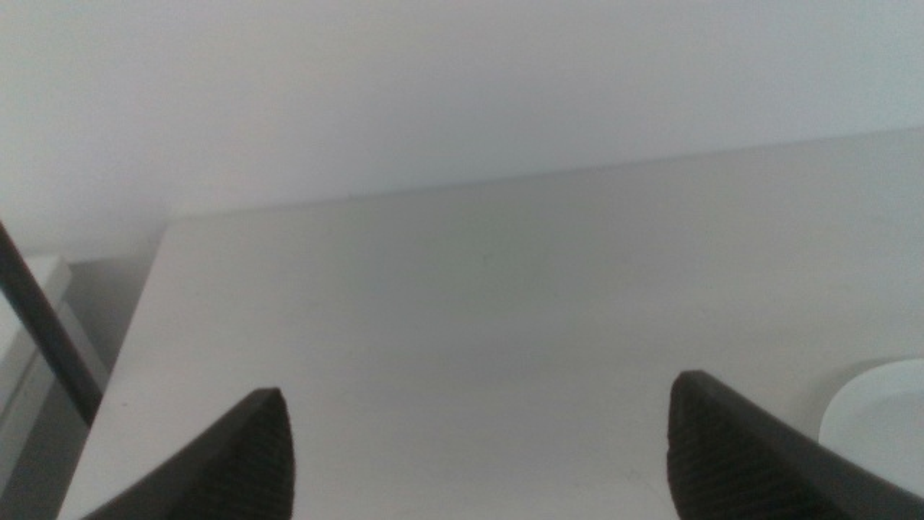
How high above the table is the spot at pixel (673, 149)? 0.8 inches
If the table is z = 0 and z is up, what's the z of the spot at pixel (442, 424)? 0.0 inches
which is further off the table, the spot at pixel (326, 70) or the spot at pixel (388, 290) The spot at pixel (326, 70)
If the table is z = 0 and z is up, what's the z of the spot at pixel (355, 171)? 1.3 inches
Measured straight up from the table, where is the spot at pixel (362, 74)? 5.0 inches
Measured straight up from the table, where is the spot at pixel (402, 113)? 3.5 inches
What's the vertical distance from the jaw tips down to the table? 9.7 inches
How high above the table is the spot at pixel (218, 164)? 2.2 inches
